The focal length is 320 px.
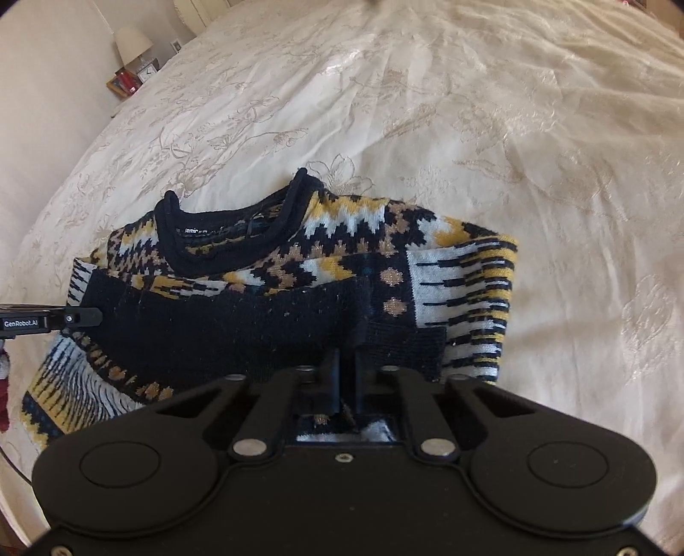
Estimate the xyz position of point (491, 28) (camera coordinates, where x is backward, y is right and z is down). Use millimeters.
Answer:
(-346, 229, -407)

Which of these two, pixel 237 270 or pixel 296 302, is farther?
pixel 237 270

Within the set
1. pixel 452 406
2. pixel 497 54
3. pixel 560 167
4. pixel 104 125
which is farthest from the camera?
pixel 104 125

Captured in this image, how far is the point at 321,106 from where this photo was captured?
0.307 meters

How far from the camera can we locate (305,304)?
0.611 feet

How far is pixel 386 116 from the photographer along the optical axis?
0.873 feet

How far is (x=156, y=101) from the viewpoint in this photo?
57.6 cm

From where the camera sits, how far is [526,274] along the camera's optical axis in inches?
6.36

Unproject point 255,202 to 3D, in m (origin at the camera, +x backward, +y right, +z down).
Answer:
(-0.260, -0.080, -0.070)

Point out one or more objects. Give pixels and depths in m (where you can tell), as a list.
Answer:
- bedside lamp (132, 43)
- sweater (364, 239): 0.201 m

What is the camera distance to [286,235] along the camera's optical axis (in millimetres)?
222

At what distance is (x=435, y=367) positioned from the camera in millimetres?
151

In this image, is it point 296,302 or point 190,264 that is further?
point 190,264

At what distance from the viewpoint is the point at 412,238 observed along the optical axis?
0.630 ft

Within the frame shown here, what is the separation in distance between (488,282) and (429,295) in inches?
1.35

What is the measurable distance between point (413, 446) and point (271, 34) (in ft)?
2.880

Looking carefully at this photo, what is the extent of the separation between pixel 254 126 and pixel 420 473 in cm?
37.3

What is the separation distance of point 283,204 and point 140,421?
0.655ft
